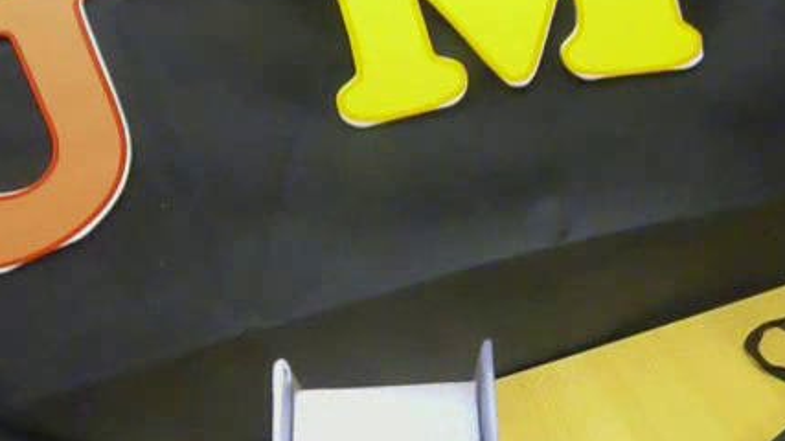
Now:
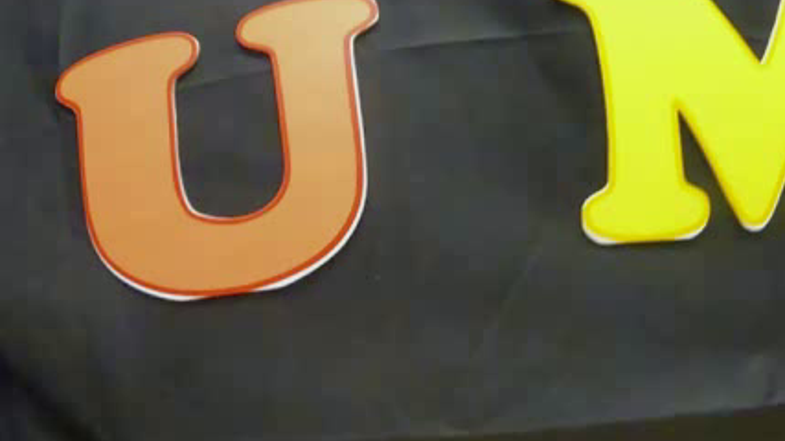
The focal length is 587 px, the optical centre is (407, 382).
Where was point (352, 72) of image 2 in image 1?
[87, 32]
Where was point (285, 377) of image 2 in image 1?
[113, 311]
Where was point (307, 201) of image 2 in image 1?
[81, 156]
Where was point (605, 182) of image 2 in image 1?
[354, 72]
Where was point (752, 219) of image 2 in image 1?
[516, 76]
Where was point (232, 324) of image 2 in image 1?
[53, 279]
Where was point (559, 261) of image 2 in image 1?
[326, 152]
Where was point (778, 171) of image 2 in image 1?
[538, 28]
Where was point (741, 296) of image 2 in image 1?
[520, 150]
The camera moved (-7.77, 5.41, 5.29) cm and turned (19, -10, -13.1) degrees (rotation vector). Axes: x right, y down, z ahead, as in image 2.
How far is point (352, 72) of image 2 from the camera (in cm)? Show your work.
In image 1: (87, 32)
Lens distortion: too large to triangulate
Depth by eye ≈ 41.6 cm
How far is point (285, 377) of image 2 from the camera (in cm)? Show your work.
In image 1: (113, 311)
Lens distortion: too large to triangulate
Depth by eye ≈ 50.8 cm
